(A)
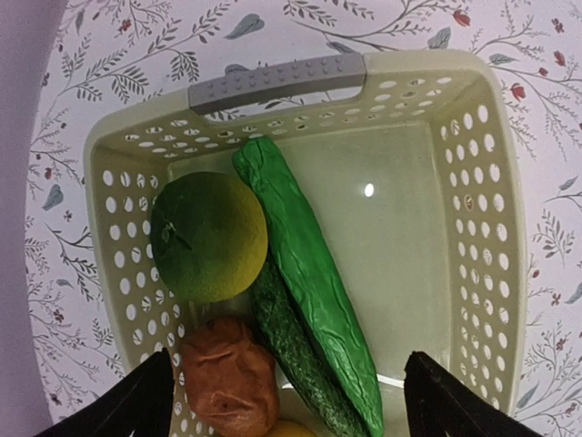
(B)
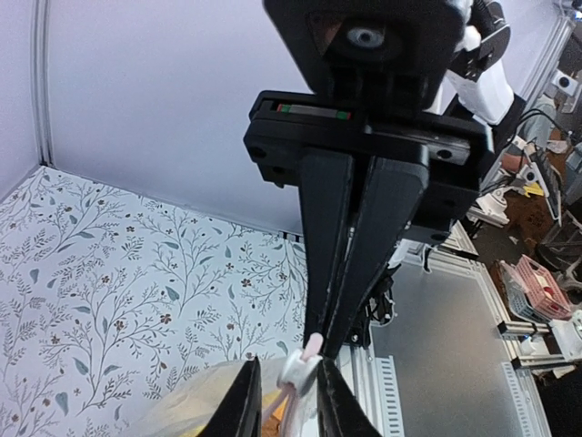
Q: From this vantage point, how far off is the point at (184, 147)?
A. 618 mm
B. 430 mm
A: A
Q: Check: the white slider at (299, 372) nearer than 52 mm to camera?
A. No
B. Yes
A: A
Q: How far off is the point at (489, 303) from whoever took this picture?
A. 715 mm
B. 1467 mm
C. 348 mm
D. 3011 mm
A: A
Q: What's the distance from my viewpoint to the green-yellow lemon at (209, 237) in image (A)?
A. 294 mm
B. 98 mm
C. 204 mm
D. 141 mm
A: D
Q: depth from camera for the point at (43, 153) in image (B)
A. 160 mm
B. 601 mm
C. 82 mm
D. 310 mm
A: B
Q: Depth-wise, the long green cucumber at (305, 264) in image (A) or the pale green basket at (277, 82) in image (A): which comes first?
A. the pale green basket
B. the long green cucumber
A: A
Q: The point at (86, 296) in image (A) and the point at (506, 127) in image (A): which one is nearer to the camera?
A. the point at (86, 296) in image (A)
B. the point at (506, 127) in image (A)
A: B
